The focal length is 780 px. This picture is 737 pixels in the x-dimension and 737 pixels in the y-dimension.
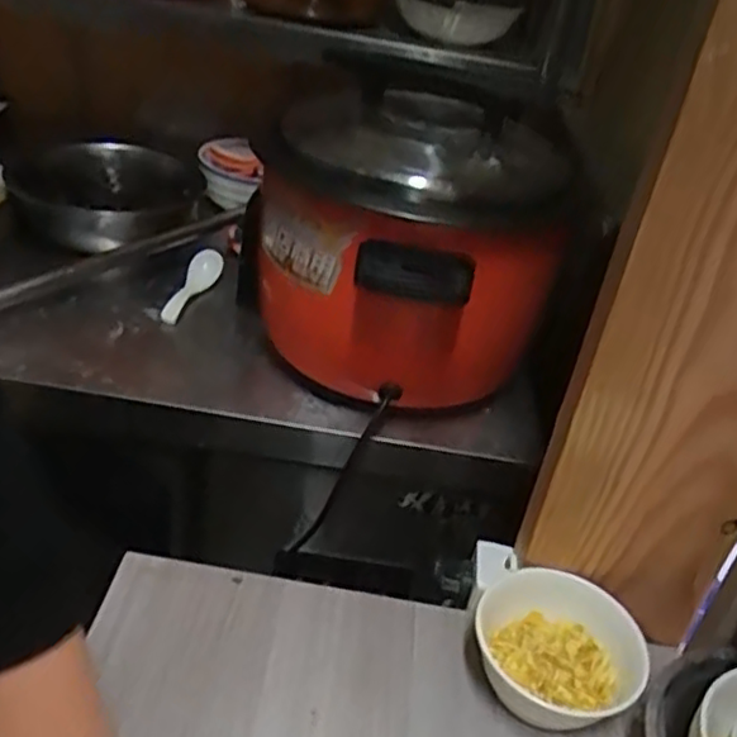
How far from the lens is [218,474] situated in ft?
2.683

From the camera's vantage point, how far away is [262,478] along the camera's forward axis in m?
0.814

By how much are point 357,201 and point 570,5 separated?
565 millimetres

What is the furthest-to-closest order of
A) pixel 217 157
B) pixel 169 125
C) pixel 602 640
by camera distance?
pixel 169 125, pixel 217 157, pixel 602 640

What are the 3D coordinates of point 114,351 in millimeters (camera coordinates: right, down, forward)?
(-268, -18, 828)

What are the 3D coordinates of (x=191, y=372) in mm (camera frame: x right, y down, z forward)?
(-183, 5, 813)

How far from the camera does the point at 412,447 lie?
772 mm

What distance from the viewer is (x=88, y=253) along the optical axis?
0.949 m

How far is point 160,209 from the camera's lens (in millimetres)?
1064

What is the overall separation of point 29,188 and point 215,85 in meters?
0.331

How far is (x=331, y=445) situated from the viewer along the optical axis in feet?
2.567

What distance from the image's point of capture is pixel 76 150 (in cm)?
101.8

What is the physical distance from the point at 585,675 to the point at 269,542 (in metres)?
0.389

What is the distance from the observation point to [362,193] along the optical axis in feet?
2.134

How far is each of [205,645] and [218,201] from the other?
667mm

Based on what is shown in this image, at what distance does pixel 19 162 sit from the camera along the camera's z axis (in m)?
0.912

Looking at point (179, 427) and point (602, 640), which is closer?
point (602, 640)

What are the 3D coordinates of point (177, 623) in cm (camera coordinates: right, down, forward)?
(-14.3, 19.2, 59.0)

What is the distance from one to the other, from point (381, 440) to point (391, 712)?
0.276 m

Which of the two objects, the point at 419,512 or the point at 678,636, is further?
the point at 419,512

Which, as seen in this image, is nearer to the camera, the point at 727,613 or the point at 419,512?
the point at 727,613

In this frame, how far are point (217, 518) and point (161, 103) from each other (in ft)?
2.325

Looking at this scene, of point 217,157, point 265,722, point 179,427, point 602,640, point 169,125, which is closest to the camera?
point 265,722
